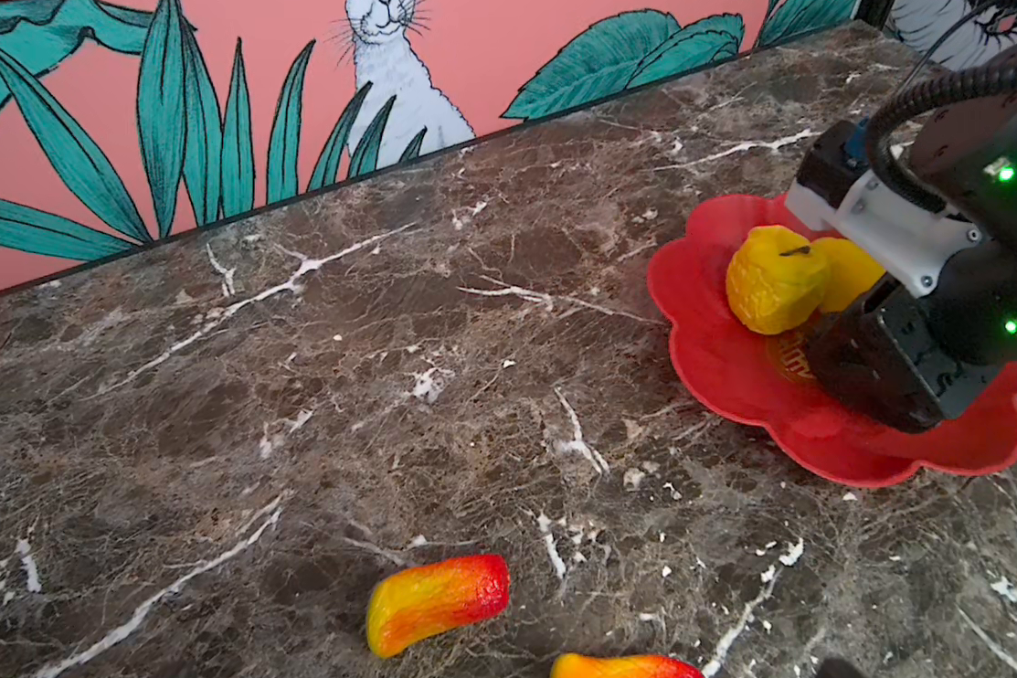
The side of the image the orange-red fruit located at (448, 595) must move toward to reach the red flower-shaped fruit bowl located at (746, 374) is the right.
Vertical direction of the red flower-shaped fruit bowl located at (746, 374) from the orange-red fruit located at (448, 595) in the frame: up
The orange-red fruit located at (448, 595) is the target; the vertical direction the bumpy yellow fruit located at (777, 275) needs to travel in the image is down.
